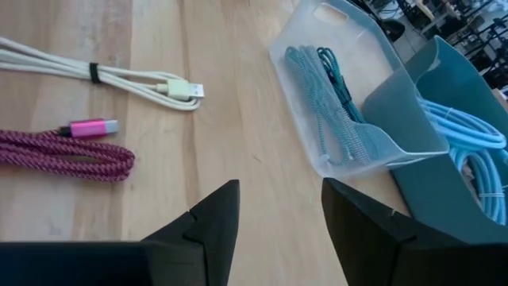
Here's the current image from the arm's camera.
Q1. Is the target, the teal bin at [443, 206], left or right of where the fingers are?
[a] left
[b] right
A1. [b]

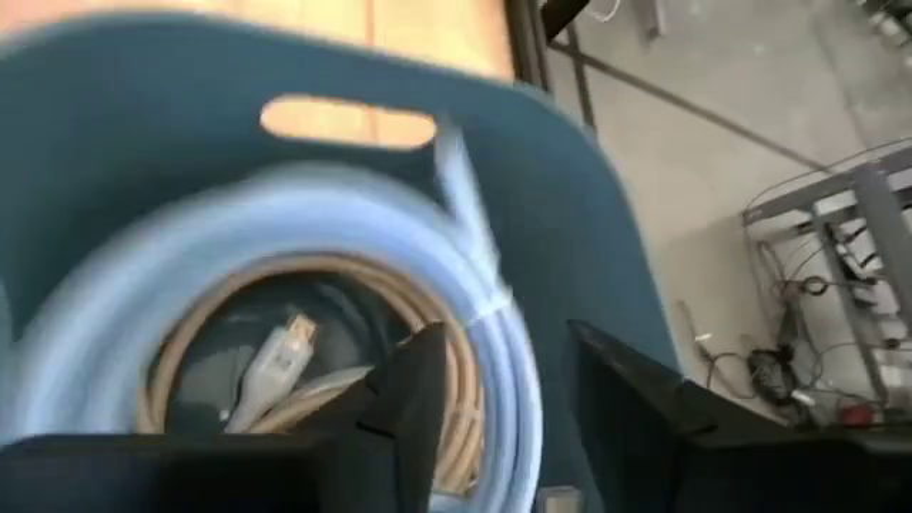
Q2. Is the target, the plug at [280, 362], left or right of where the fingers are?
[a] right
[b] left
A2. [b]

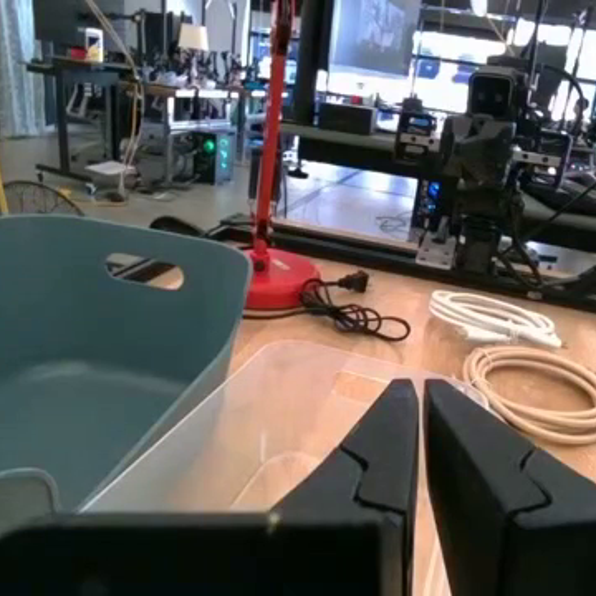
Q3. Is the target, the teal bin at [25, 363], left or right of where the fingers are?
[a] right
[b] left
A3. [b]

